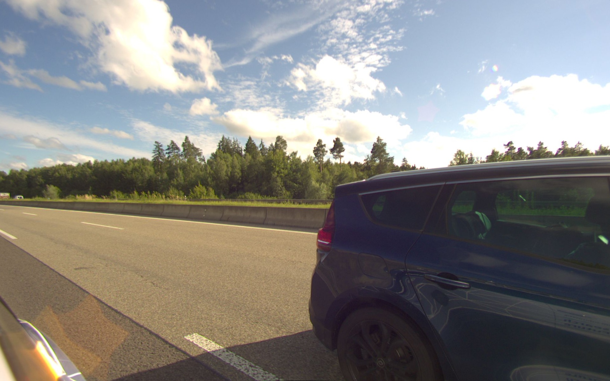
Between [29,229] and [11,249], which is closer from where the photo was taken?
[11,249]

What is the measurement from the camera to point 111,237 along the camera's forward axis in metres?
11.2

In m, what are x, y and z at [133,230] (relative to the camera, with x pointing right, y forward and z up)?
(-6.99, 13.31, -1.69)

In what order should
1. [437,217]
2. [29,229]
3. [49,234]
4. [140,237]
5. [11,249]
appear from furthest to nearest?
[29,229], [49,234], [140,237], [11,249], [437,217]

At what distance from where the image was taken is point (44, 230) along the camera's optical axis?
14.2m

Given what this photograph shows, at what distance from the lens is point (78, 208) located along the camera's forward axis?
34.4m

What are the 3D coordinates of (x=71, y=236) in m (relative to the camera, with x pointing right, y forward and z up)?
(-8.60, 11.90, -1.70)

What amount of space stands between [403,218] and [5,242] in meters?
13.4

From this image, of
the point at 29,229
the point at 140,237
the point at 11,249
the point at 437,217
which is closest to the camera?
the point at 437,217

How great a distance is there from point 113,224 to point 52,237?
4767 mm

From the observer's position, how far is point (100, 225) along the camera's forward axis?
52.7 ft

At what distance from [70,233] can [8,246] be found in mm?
3316

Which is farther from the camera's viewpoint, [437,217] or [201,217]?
[201,217]

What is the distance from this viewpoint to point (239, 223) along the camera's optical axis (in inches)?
619

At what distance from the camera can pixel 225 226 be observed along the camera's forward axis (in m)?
14.6

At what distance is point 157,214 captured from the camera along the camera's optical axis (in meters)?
22.4

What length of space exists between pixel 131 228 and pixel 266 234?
7180mm

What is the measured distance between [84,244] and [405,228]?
10837mm

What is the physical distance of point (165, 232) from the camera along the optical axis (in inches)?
502

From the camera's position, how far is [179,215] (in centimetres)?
2015

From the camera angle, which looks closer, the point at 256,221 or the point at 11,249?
the point at 11,249

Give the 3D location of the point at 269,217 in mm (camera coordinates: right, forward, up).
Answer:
(-1442, 14872, -1256)

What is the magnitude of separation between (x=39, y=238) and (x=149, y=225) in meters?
4.50
